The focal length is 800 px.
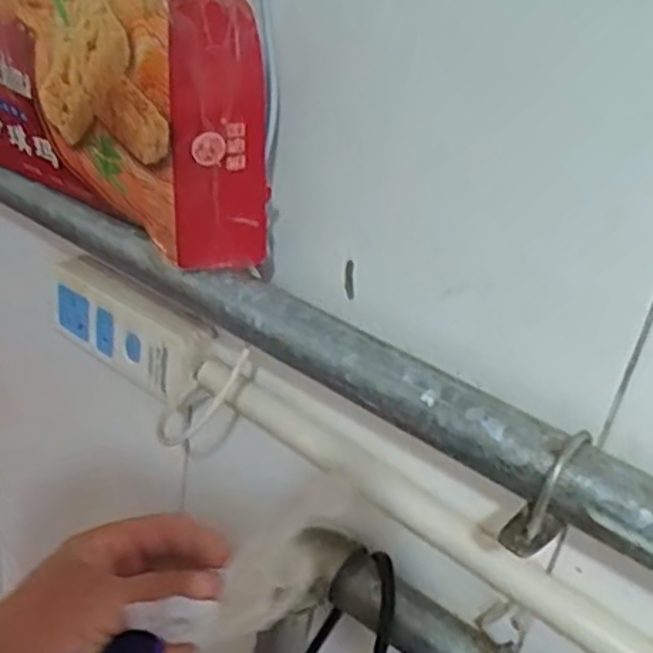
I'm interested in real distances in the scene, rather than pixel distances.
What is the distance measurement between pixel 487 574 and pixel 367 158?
14.02 inches

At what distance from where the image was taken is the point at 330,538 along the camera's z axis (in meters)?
0.46

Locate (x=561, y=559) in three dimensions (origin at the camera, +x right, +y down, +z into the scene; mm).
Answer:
(115, 114, 402)

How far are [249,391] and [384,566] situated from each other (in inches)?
4.96

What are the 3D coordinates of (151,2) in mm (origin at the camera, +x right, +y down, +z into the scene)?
(-77, -144, 349)

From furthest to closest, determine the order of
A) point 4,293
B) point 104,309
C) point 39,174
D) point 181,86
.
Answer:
point 4,293
point 104,309
point 39,174
point 181,86

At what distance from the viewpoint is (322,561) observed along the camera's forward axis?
1.458 ft

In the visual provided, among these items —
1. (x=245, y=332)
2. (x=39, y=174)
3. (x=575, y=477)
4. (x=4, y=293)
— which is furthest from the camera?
(x=4, y=293)

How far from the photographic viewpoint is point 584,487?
32.0 cm

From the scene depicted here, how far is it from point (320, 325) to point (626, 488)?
0.489 feet

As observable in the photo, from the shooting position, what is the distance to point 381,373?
36.7cm

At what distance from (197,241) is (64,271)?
163 millimetres

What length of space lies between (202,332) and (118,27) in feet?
0.65

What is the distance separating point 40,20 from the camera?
0.40m

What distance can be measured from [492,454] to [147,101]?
0.713 feet

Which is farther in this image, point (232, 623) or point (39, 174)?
point (39, 174)

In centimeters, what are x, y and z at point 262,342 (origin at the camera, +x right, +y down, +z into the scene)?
(-3.2, 0.8, 40.4)

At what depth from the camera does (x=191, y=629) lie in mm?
327

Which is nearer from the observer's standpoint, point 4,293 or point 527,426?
point 527,426

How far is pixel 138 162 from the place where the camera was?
15.39 inches

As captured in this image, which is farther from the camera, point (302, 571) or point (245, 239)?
point (245, 239)

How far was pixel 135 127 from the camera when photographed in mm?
379

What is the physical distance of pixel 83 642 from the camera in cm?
31.9
